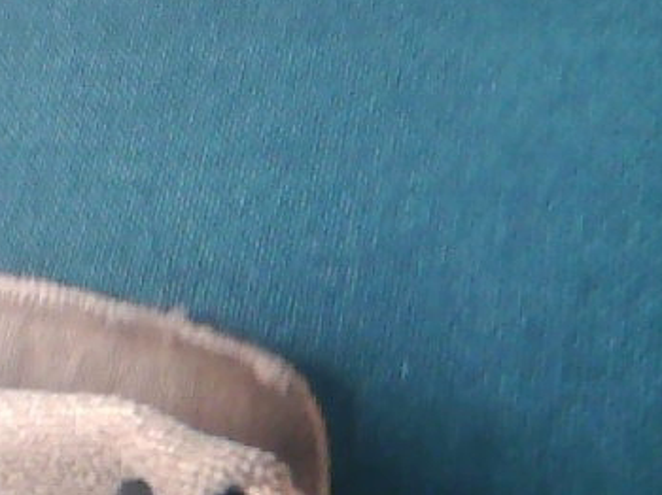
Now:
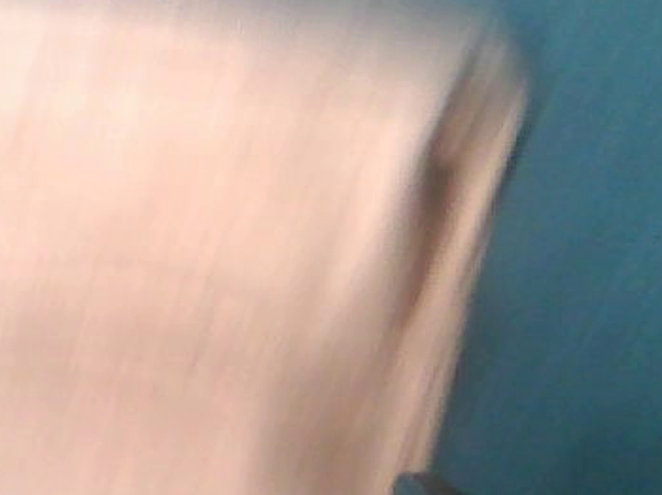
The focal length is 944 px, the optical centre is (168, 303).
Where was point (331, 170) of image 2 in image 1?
out of view
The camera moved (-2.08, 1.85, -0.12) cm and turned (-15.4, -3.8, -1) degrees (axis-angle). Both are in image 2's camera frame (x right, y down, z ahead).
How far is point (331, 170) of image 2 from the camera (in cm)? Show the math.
In image 1: out of view, so can't triangulate
Depth by eye ≈ 18.5 cm
